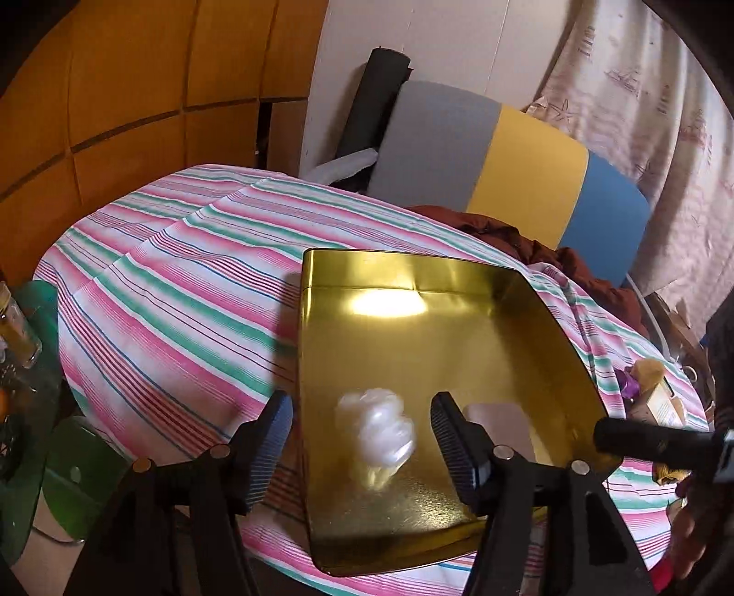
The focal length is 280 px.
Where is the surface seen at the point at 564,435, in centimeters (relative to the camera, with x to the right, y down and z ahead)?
(19.9, 11.7, 21.0)

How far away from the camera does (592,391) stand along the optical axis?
0.200 meters

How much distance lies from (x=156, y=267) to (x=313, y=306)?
0.692ft

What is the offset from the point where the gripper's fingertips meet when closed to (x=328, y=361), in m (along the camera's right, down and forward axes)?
(-0.028, 0.002, 0.103)

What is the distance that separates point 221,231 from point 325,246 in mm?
152

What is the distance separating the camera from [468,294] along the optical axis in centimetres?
33.6

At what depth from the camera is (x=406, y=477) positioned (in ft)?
0.574

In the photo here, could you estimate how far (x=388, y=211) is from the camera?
0.482m

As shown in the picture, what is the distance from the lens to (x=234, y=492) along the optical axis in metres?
0.060

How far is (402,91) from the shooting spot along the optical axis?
2.518 feet

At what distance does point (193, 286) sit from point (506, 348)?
0.347 m

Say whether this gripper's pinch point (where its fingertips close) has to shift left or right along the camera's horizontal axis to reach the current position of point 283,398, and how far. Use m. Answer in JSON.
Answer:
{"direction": "left", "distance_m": 0.031}

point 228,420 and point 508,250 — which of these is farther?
point 508,250

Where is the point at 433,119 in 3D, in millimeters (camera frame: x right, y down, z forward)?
(240, -671, 777)

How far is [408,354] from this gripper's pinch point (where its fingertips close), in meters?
0.131

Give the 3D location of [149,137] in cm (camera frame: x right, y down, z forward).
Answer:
(-55.4, -46.8, 47.2)

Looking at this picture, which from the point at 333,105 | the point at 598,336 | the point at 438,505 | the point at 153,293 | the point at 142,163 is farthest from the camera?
the point at 333,105

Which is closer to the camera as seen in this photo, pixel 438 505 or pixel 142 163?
pixel 438 505

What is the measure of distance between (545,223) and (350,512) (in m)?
1.002

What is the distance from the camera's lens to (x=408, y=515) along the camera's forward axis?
0.155 m

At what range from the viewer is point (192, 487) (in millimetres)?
55

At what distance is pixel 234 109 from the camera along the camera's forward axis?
0.689 m

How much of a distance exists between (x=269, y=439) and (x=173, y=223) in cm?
41.9

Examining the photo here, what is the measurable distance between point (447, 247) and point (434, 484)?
0.350 meters

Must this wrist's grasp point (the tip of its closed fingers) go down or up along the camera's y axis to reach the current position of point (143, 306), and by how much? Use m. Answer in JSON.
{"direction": "up", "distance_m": 0.046}

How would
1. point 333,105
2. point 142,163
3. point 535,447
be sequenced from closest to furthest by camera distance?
point 535,447
point 142,163
point 333,105

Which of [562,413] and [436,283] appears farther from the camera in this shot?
[436,283]
